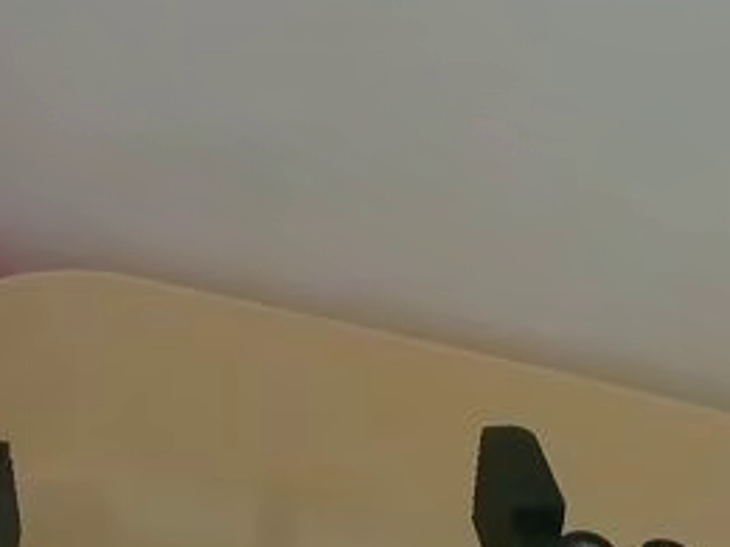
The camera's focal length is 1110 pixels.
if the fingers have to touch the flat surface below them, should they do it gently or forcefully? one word gently
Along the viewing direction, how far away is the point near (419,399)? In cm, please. 28.8 cm
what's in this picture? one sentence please two dark gripper fingers are over a bare, light wood-coloured surface with a rounded corner, with a blurry grey area beyond it and a bit of pinkish red at the left edge.
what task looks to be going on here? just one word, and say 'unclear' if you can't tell unclear
